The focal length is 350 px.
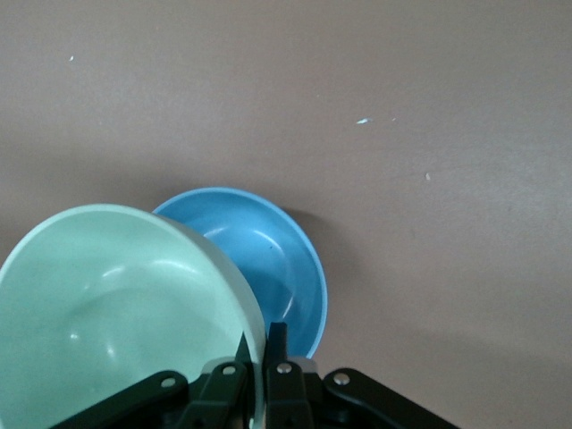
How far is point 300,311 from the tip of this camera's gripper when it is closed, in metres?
0.080

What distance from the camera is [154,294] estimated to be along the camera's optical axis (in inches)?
7.40

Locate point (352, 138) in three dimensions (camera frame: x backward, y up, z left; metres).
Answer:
(-0.243, 0.055, -0.045)

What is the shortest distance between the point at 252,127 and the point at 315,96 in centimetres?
5.1

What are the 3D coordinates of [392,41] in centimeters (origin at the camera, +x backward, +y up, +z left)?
(-23.3, 11.8, -7.1)

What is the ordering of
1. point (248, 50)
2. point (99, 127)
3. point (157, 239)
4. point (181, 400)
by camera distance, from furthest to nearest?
point (99, 127) → point (248, 50) → point (157, 239) → point (181, 400)

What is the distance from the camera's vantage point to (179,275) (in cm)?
18.5

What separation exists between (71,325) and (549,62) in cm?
32.0

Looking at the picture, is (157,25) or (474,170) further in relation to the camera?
(157,25)

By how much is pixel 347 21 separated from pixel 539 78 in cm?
13.0

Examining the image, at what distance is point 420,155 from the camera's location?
9.27 inches

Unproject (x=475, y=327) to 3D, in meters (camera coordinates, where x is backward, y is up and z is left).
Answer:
(-0.237, -0.077, -0.129)

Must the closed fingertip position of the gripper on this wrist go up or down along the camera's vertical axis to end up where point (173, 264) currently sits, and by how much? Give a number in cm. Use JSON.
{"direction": "up", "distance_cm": 3.4}

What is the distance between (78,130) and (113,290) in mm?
170

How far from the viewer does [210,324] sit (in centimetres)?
18.6

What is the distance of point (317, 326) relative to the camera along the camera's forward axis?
21.0 centimetres

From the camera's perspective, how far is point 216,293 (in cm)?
18.4

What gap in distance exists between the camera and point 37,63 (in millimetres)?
286

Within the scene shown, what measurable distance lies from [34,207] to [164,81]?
0.160 metres

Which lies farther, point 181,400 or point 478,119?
point 478,119

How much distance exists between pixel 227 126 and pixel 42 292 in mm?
159

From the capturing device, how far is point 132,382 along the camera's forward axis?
19.1cm

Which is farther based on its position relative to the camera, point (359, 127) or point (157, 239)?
point (359, 127)

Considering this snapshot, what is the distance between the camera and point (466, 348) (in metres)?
0.239

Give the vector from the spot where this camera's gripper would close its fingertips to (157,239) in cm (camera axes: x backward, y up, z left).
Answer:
(-0.5, 4.8, 5.3)

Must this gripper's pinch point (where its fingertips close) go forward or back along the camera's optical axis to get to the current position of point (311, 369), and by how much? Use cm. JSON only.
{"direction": "back", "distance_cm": 4.0}

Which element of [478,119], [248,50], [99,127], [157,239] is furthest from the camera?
[99,127]
